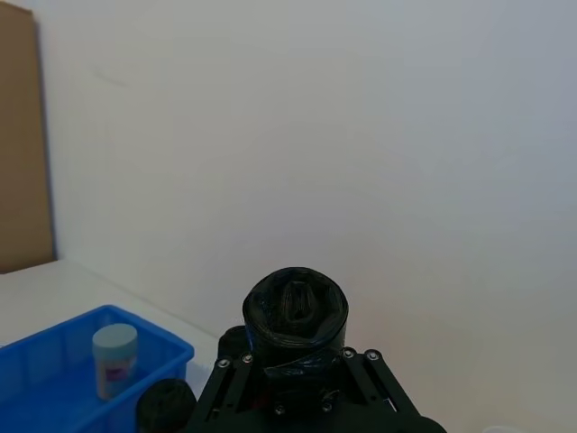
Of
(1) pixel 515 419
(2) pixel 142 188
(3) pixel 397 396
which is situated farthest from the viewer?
(2) pixel 142 188

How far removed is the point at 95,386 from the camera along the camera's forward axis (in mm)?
459

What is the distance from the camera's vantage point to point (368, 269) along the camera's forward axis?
424 millimetres

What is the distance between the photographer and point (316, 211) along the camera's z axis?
448mm

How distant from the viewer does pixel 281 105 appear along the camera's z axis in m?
0.45

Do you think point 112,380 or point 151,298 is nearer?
point 112,380

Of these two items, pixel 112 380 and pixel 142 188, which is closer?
pixel 112 380

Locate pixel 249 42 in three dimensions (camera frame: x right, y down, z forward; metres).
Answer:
(-0.050, -0.226, 0.459)

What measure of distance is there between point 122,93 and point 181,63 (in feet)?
0.49

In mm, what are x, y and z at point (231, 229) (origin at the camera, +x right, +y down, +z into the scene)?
(-84, 19, 529)

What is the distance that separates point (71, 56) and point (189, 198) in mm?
377

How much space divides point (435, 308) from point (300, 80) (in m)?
0.31

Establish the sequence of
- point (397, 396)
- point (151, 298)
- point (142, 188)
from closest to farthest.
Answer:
1. point (397, 396)
2. point (142, 188)
3. point (151, 298)

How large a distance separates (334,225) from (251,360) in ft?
1.02

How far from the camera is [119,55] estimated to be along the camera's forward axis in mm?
589

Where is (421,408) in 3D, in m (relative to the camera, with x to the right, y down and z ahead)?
(0.160, 0.228, 0.419)

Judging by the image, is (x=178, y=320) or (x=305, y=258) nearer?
(x=305, y=258)

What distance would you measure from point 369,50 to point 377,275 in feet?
0.83

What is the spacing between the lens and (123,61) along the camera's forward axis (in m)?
0.59

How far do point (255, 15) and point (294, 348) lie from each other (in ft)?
1.47

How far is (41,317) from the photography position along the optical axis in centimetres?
59.1

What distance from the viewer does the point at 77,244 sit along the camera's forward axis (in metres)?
0.77

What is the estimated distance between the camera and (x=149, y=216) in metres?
0.62
